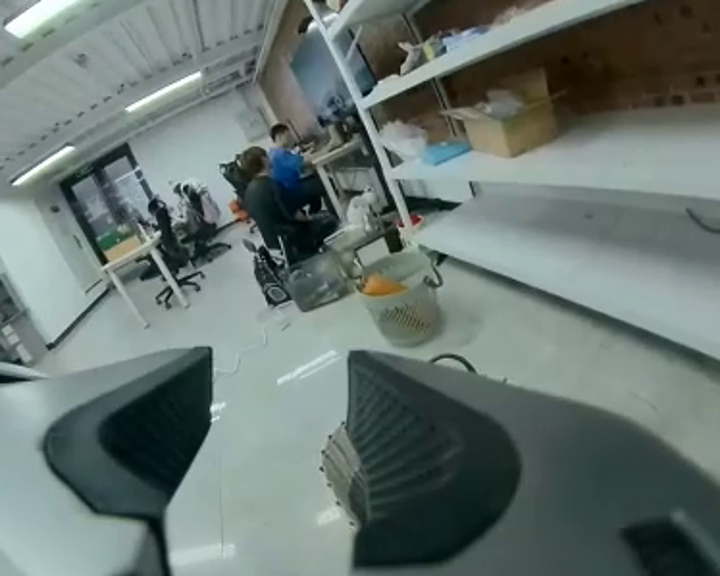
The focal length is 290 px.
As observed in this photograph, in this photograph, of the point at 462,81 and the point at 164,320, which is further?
the point at 164,320

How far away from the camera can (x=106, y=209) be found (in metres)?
3.811

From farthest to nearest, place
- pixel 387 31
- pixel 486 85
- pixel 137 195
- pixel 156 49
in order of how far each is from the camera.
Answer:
pixel 137 195 → pixel 156 49 → pixel 387 31 → pixel 486 85

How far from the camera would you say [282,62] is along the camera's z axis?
129.54 inches

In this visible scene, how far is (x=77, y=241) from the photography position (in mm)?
3935

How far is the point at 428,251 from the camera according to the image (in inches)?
74.33

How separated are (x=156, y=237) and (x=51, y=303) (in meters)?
2.852

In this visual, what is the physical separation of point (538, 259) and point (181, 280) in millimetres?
3368

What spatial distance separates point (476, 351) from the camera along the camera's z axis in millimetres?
1186

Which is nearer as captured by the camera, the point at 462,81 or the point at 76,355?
the point at 462,81

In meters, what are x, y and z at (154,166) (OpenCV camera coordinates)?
(-3.542, -2.030, 3.982)

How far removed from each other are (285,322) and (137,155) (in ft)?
15.087

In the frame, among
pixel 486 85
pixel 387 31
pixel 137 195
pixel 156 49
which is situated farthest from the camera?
pixel 137 195

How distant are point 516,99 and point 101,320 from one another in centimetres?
490.9

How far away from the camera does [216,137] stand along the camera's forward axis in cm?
430.5

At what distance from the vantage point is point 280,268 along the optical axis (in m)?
2.128

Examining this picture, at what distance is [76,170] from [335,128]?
16.013ft

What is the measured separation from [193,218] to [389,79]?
3.323m

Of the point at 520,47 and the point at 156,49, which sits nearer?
the point at 520,47

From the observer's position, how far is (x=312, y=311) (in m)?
1.849

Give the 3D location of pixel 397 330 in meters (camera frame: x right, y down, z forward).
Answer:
(0.160, 0.180, 1.304)

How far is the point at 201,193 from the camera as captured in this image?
3.471m

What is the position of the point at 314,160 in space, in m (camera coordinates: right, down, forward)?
(-0.380, -1.152, 2.493)
